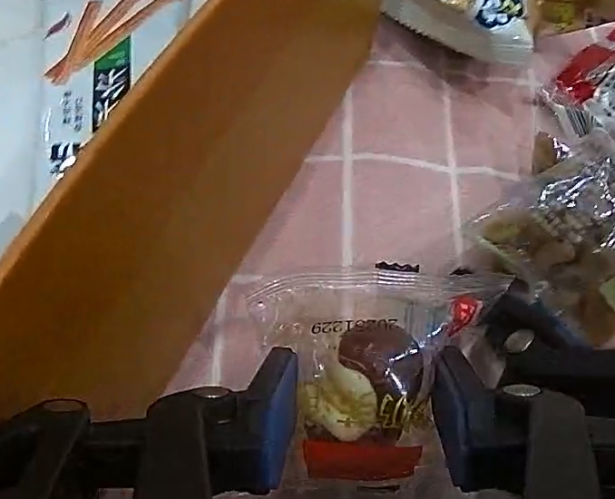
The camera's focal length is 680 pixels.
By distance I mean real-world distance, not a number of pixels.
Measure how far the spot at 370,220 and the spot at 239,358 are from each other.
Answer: 6.4 cm
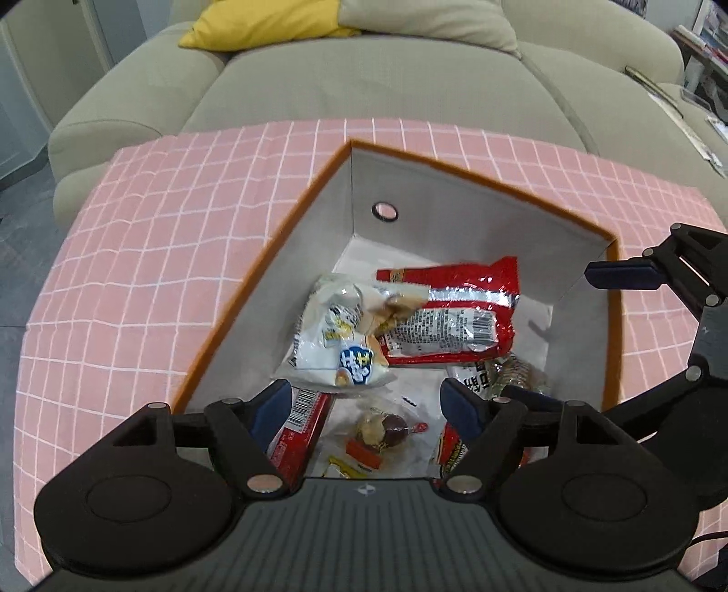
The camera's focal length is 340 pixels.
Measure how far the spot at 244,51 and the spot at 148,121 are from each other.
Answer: 33.8 cm
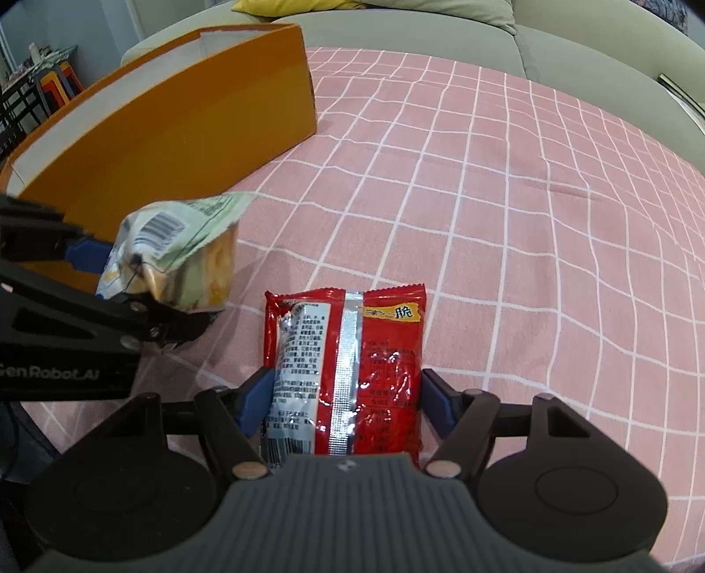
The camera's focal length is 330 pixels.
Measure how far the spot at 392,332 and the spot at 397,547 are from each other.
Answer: 10.8 cm
